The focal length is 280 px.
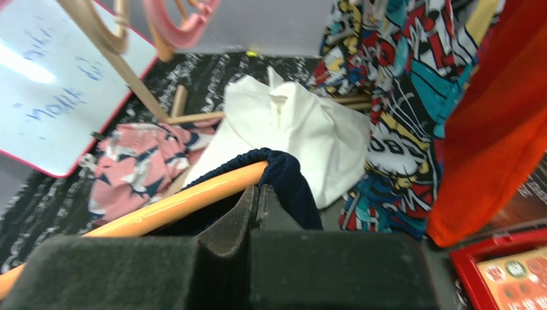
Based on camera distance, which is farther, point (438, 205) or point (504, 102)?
point (438, 205)

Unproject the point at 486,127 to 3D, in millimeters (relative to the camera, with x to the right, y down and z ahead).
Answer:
(235, -34, 307)

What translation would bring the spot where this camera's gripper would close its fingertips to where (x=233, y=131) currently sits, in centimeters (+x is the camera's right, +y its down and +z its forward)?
(-7.3, -7.0, 40.4)

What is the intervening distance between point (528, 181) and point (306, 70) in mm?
491

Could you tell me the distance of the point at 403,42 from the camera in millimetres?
282

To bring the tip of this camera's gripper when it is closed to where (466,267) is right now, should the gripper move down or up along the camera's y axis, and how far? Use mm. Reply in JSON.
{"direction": "down", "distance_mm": 136}

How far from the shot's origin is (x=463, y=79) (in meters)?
0.220

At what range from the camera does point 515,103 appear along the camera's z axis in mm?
265

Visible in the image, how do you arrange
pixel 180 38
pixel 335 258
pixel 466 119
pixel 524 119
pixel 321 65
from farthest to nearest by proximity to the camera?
pixel 321 65, pixel 466 119, pixel 524 119, pixel 180 38, pixel 335 258

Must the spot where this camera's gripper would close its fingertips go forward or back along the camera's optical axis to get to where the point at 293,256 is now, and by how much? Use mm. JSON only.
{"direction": "back", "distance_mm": 117}

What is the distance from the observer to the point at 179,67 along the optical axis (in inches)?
31.37

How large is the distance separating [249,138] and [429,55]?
34.4 cm

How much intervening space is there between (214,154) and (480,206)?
420 mm

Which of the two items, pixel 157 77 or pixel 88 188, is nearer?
pixel 88 188

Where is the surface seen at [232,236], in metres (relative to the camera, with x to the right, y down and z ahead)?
(-0.011, 0.022, 0.077)

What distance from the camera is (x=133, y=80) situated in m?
0.516

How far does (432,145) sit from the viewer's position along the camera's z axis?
0.263 meters

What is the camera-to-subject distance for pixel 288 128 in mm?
470

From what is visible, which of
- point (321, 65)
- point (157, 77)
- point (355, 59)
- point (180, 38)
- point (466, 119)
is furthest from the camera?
point (157, 77)

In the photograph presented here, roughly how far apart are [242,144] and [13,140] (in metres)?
0.500

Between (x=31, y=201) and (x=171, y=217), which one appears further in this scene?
(x=31, y=201)

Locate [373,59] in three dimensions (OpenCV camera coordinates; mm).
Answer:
(165, -162, 460)

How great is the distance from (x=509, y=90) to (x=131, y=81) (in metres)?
0.555

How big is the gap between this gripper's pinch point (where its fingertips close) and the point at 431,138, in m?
0.193

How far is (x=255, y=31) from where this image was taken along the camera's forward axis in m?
0.738

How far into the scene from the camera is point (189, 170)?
56.4 centimetres

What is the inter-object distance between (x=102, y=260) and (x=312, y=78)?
68.2 centimetres
